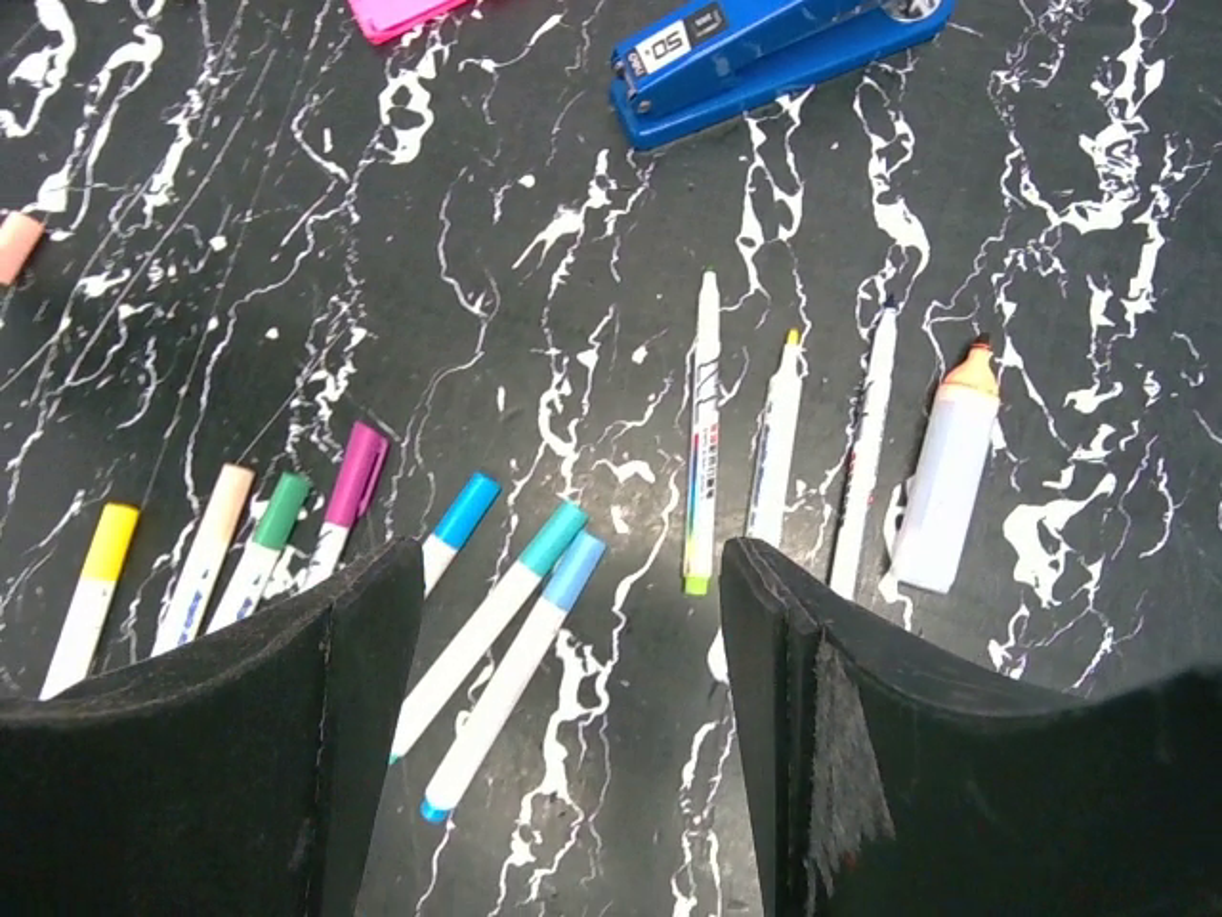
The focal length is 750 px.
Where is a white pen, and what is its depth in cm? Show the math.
Location: (707, 392)
Opposite edges: (698, 595), (706, 272)
Apparent size = sqrt((706 - 698)^2 + (595 - 272)^2) = 323 px
True size ≈ 13.0 cm
Depth = focal length * true size / apparent size = 750 * 13.0 / 323 = 30.2 cm
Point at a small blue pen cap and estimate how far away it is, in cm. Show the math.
Location: (482, 491)
Opposite edges: (445, 543), (489, 478)
Apparent size = sqrt((489 - 445)^2 + (543 - 478)^2) = 78 px
True size ≈ 3.0 cm
Depth = focal length * true size / apparent size = 750 * 3.0 / 78 = 28.8 cm
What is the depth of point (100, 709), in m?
0.062
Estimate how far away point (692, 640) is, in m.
0.293
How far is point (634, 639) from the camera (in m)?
0.294
